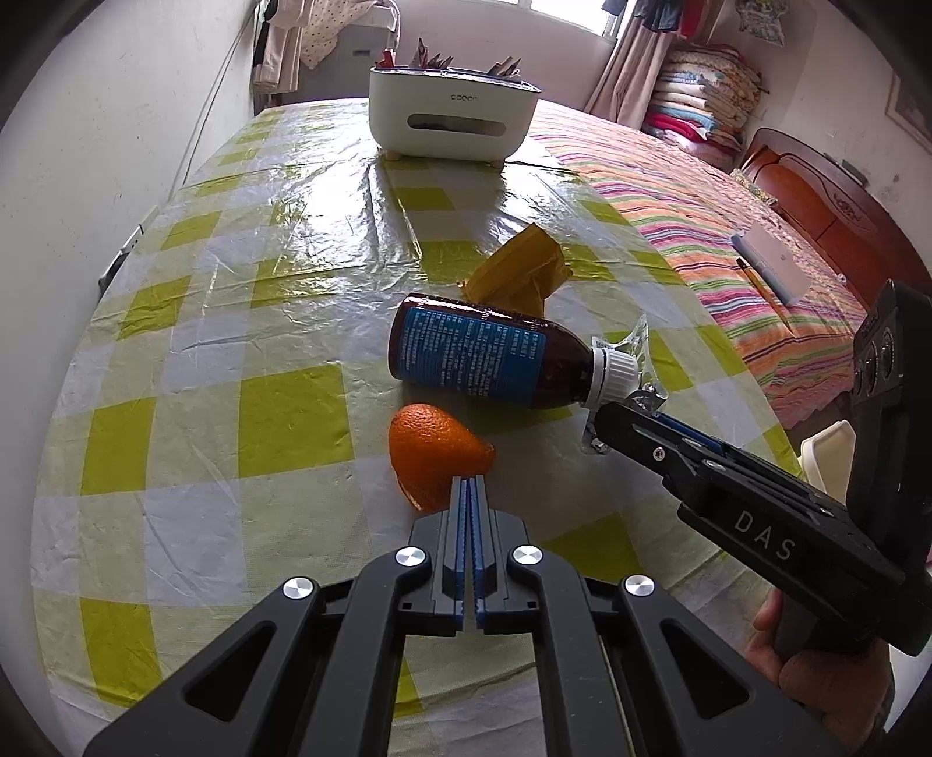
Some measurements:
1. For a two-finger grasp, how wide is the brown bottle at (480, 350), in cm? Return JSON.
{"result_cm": 4.0}
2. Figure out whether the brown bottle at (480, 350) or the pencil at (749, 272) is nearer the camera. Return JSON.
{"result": "brown bottle"}
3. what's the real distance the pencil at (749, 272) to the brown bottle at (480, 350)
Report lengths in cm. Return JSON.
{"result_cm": 48.9}
